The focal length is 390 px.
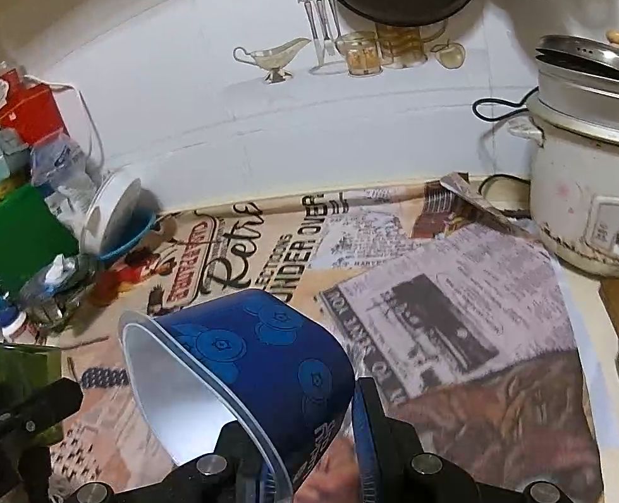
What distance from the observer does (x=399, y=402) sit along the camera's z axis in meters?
0.35

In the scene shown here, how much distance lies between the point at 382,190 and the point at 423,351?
33.9 centimetres

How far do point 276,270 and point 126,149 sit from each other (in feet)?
1.47

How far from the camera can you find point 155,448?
36.2 cm

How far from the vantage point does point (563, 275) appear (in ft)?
1.44

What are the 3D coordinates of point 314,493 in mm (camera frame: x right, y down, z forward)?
(4, 210, 291)

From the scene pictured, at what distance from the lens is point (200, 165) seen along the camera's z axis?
73.4cm

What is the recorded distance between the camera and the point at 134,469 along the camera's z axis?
34.2 centimetres

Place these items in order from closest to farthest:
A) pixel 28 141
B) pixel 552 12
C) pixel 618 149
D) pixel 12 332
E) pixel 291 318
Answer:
pixel 291 318 → pixel 618 149 → pixel 552 12 → pixel 12 332 → pixel 28 141

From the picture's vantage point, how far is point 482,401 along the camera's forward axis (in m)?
0.33

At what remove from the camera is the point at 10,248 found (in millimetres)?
583

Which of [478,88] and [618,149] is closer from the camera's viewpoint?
[618,149]

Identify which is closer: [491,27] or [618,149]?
[618,149]

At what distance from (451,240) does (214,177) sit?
18.11 inches

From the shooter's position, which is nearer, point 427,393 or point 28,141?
point 427,393

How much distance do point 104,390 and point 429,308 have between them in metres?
0.44

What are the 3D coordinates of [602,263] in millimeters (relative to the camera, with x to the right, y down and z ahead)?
(364, 3, 384)

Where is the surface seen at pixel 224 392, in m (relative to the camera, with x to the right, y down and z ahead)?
(-0.021, 0.033, 0.087)

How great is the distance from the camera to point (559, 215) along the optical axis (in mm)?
415

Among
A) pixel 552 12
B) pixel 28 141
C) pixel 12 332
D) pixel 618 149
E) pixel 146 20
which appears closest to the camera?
pixel 618 149

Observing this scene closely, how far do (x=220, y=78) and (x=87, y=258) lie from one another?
412 millimetres

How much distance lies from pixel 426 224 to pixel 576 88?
0.33m

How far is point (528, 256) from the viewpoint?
19.17 inches
